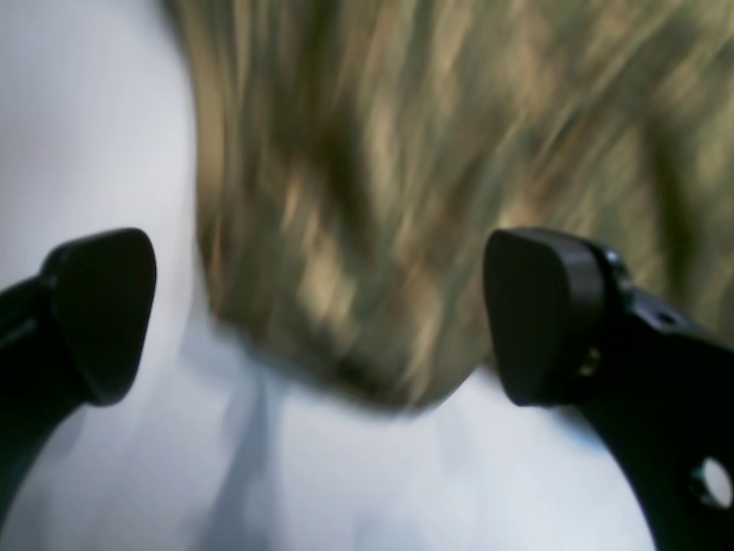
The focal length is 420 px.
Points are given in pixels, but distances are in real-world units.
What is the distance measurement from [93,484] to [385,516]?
6.28 inches

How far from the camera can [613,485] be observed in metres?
0.273

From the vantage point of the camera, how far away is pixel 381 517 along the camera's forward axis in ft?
0.775

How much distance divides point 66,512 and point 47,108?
0.235 m

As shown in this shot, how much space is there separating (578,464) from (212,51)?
36.0 cm

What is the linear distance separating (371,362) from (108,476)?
0.154 meters

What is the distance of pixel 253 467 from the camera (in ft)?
0.737

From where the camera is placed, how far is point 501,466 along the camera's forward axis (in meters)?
0.261

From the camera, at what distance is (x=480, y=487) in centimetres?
25.5

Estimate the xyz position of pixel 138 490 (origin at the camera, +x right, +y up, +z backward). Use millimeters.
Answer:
(-121, -114, -207)

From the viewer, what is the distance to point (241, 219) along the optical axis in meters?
0.250

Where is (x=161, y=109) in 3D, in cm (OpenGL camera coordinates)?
(-13.4, 10.9, -26.0)

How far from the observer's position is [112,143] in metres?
0.246

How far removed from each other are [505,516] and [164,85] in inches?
13.60

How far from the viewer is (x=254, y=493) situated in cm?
22.1

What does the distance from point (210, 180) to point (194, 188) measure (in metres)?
0.011

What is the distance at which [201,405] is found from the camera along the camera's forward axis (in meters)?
0.226

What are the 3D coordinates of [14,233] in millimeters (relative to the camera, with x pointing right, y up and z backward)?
(-203, 25, -220)
